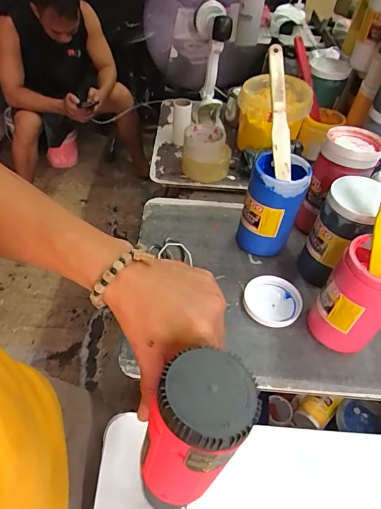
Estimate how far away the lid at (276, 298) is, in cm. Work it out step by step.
Edge pixels: (242, 302), (302, 302)
True size ≈ 10.1 cm
Size in the image = 302 - 242 = 60 px
Focal length ≈ 370 px
Distance = focal length * true size / size in the image = 370 * 10.1 / 60 = 62.3 cm
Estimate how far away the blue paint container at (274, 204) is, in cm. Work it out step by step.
Edge pixels: (292, 153), (266, 257)
True size ≈ 19.1 cm
Size in the image = sqrt((292 - 266)^2 + (257 - 153)^2) = 107 px
Distance = focal length * true size / size in the image = 370 * 19.1 / 107 = 66.0 cm
